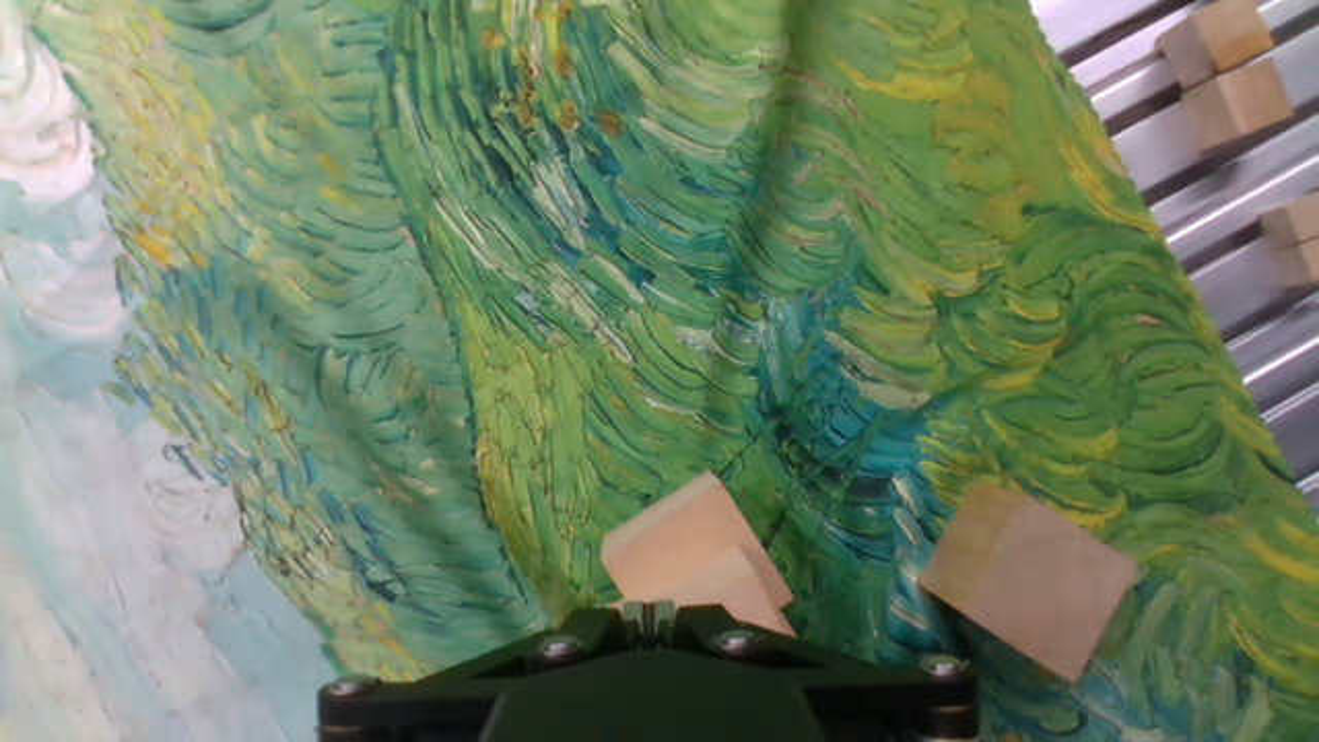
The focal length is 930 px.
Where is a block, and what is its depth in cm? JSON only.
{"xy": [1023, 574], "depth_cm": 39.4}
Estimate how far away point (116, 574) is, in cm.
43.3
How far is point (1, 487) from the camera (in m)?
0.43
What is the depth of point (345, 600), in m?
0.44
